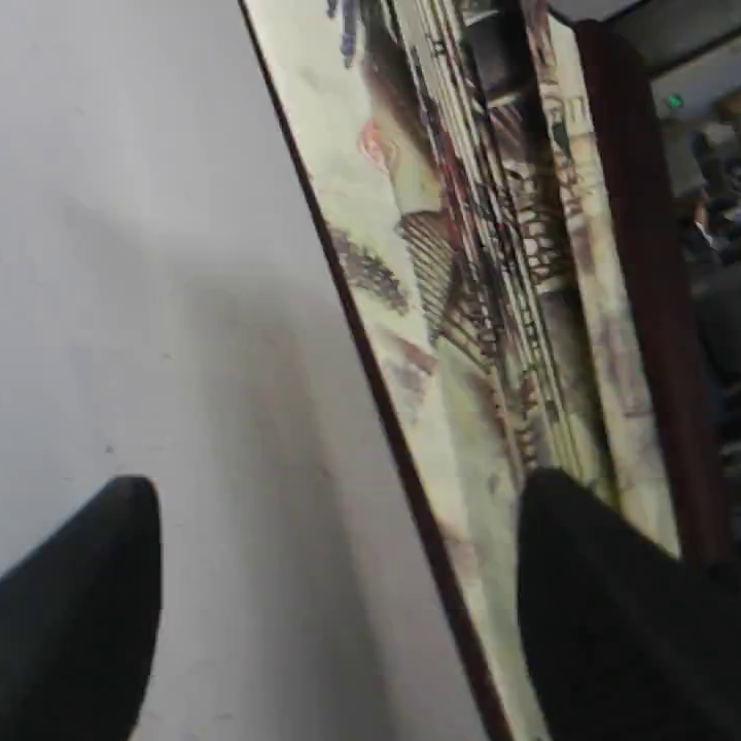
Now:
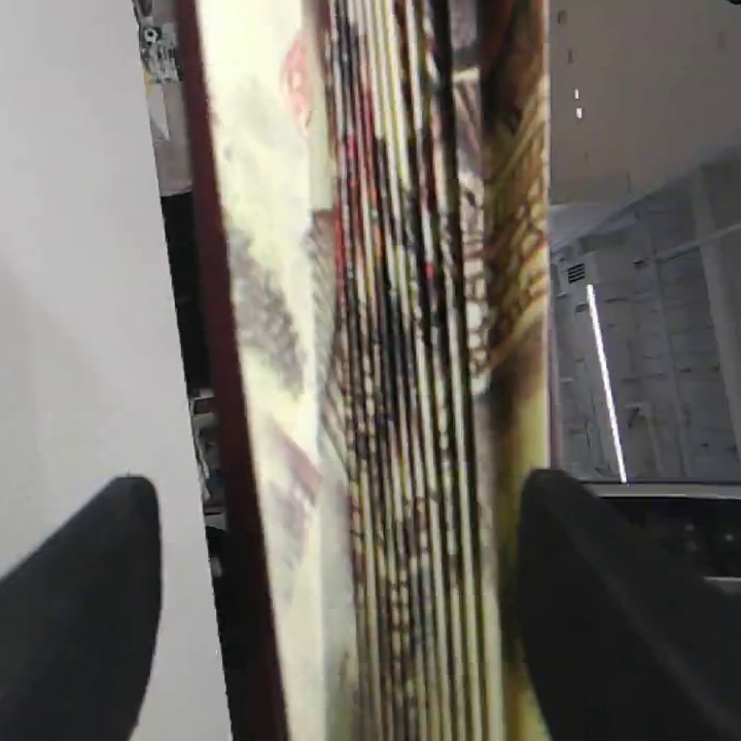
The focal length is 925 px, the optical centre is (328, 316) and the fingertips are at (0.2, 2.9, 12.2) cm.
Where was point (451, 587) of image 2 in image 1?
[552, 422]
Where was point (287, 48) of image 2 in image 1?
[361, 129]
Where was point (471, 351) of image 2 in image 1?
[532, 268]
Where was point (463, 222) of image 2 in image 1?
[512, 190]
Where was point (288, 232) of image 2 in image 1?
[380, 225]
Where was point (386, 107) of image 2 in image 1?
[458, 139]
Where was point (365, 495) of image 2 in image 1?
[497, 380]
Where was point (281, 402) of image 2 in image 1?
[389, 317]
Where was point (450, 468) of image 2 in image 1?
[537, 346]
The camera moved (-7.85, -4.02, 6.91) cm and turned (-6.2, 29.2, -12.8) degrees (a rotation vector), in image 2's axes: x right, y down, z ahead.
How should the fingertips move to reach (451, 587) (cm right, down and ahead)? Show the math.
Same point in image 1: (552, 422)
Lens distortion: small
Without the rotation = (552, 422) rotated by (6.2, -29.2, 12.8) degrees = (55, 314)
Disparity in x = 55 - 451 = -396 px
Pixels from centre = 55 - 328 = -273 px
Depth = (focal length × move right - pixels from centre × move ahead) / disparity = (925 × (-7.85) - (-273) × 6.91) / (-396) = (-7261.25 - (-1886.43)) / (-396) = -5374.82 / (-396) = 13.6 cm
Right of the camera = (x - centre x) × depth / focal length = (451 - 328) × 13.6 / 925 = 1.8 cm
Down from the camera = (y - centre y) × depth / focal length = (587 - 316) × 13.6 / 925 = 4.0 cm
Offset = (right, down, depth) - fingertips = (1.8, 4.0, 13.6) - (0.2, 2.9, 12.2) = (1.6, 1.1, 1.4) cm
If I closed now, would that point be between the fingertips? maybe
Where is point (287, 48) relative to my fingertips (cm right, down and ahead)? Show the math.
Same point in image 1: (361, 129)
Lens distortion: small
Without the rotation = (361, 129) rotated by (6.2, -29.2, 12.8) degrees = (-86, -51)
Disparity in x = -86 - 287 = -373 px
Pixels from centre = -86 - 328 = -414 px
Depth = (focal length × move right - pixels from centre × move ahead) / disparity = (925 × (-7.85) - (-414) × 6.91) / (-373) = (-7261.25 - (-2860.74)) / (-373) = -4400.51 / (-373) = 11.8 cm
Right of the camera = (x - centre x) × depth / focal length = (287 - 328) × 11.8 / 925 = -0.5 cm
Down from the camera = (y - centre y) × depth / focal length = (48 - 316) × 11.8 / 925 = -3.4 cm
Offset = (right, down, depth) - fingertips = (-0.5, -3.4, 11.8) - (0.2, 2.9, 12.2) = (-0.7, -6.3, -0.4) cm
If I closed now, would that point be between the fingertips? no
